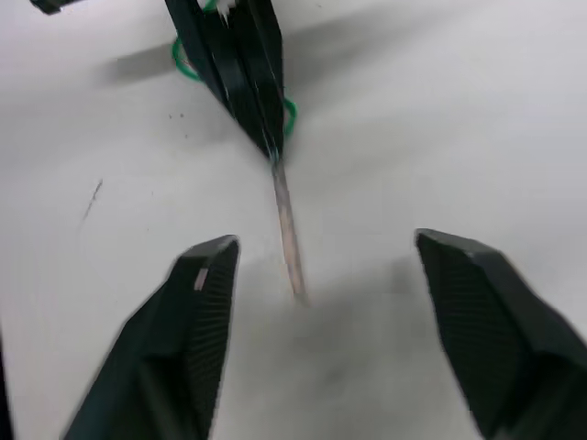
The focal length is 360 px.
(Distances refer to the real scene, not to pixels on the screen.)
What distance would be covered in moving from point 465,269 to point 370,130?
0.088m

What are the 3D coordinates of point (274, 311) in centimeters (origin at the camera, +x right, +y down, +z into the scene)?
(-0.6, 3.2, 12.2)

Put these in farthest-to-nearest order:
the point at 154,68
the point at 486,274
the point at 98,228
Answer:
the point at 154,68, the point at 98,228, the point at 486,274

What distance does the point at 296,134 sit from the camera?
149 mm

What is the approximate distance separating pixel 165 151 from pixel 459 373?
0.128m

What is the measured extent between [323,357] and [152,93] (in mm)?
129

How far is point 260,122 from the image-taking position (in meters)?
0.127

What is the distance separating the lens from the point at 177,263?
0.251ft

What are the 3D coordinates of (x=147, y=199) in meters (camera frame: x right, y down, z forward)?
(-0.057, -0.007, 0.140)

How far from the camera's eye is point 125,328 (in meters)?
0.067

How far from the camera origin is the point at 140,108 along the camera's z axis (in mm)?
154

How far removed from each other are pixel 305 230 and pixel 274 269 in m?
0.019

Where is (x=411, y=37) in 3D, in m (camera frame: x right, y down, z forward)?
(0.056, -0.085, 0.168)

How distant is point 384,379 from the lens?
10.6 centimetres

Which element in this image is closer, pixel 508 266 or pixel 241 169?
pixel 508 266

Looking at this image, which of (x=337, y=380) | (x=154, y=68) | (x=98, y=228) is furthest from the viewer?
(x=154, y=68)

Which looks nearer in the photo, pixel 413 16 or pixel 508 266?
pixel 508 266

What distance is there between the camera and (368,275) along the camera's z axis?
0.126 meters

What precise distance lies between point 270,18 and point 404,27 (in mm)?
80

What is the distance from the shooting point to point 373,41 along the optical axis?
167 millimetres

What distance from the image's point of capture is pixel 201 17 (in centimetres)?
12.0

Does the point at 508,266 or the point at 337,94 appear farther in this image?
the point at 337,94
